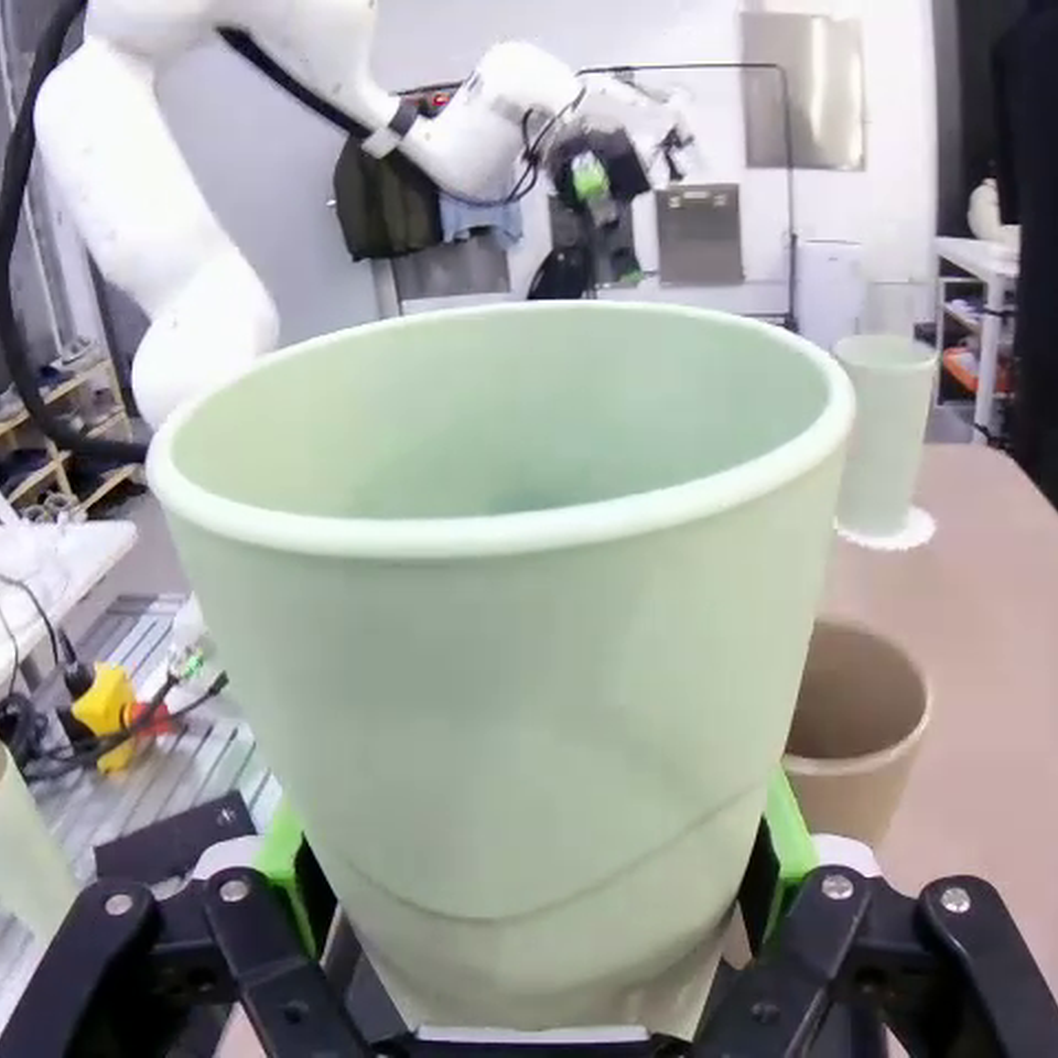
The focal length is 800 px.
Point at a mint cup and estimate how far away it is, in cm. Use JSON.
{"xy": [503, 549], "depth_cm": 5.8}
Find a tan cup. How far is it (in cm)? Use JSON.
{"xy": [865, 695], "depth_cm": 30.2}
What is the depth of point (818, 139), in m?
3.294
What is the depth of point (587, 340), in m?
0.120
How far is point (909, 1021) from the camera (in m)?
0.087
